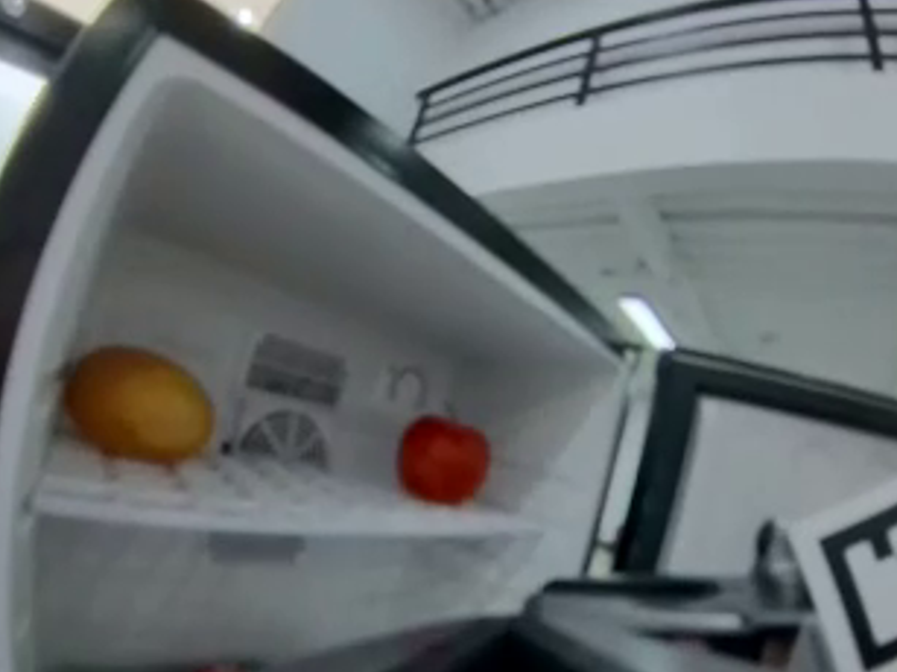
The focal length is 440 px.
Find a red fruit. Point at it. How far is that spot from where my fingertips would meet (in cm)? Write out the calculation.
Where the fingertips would meet: at (531, 602), depth: about 11.0 cm
Red fruit: at (442, 454), depth: about 34.6 cm
Ahead = object depth - fingertip depth = 34.6 - 11.0 = 23.6 cm
Right of the fingertips: about -5.4 cm
Down from the fingertips: about -1.0 cm
Total distance = sqrt(ahead^2 + right^2 + down^2) = sqrt(23.6^2 + (-5.4)^2 + (-1.0)^2) = 24.2 cm
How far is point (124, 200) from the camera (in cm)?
19.4
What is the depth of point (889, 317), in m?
2.454
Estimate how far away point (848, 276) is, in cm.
225.8
